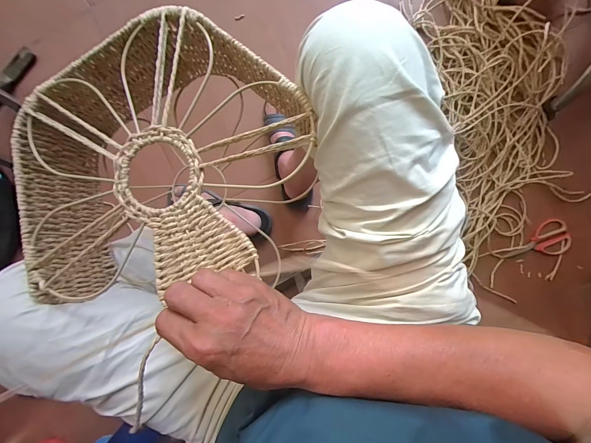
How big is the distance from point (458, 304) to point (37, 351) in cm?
46.6

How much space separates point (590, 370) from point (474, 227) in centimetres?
56.2

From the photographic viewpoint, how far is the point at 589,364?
7.51 inches

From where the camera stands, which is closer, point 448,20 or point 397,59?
point 397,59

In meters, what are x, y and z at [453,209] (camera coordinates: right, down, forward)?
(0.165, -0.012, 0.290)

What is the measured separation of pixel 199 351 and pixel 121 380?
19.9 cm

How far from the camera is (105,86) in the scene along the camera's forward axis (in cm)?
37.3

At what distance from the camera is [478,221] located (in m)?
0.686

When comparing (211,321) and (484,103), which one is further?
(484,103)

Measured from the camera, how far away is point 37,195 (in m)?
0.350

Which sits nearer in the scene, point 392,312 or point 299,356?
point 299,356

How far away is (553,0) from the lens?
24.35 inches

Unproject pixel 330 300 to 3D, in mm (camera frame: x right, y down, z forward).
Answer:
(43, 99, 346)

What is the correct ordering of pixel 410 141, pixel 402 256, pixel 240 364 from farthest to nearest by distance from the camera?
pixel 402 256 → pixel 410 141 → pixel 240 364

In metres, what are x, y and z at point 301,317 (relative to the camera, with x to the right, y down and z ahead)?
(0.006, 0.089, 0.257)

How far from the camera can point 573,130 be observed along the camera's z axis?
0.674 metres

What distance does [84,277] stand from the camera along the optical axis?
372mm

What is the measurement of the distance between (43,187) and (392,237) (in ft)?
1.406

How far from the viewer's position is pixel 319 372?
23.6cm

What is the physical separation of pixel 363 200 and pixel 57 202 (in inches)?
15.46

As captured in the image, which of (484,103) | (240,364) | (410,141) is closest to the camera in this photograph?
(240,364)

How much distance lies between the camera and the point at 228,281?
0.253 meters

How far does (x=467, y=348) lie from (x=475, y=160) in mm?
617
